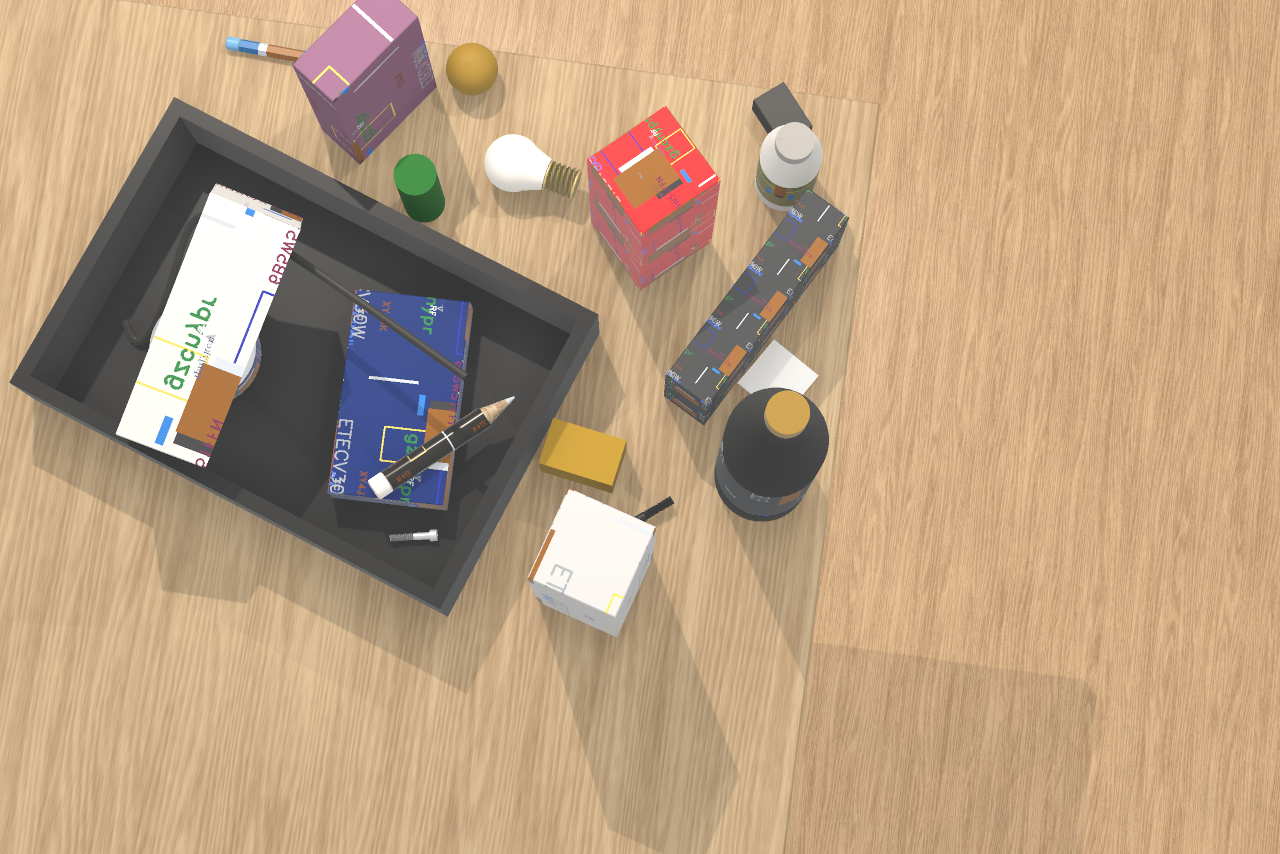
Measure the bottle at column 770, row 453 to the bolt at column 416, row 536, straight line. roughly 35 centimeters
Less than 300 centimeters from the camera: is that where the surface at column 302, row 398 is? yes
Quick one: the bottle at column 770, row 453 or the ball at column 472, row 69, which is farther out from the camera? the ball
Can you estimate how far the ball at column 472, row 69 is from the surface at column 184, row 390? roughly 36 centimeters
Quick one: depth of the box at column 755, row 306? roughly 172 centimeters
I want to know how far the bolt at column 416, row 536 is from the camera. roughly 178 centimeters
